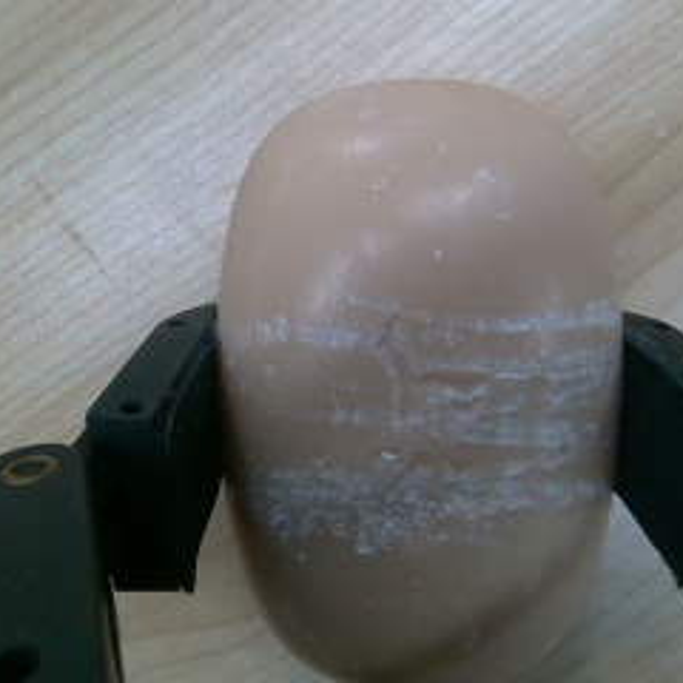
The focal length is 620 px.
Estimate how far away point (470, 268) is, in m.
0.07
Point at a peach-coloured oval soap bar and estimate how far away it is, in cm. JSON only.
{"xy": [419, 314], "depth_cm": 6.9}
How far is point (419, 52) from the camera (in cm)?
10.1
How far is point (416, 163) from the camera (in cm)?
7.1
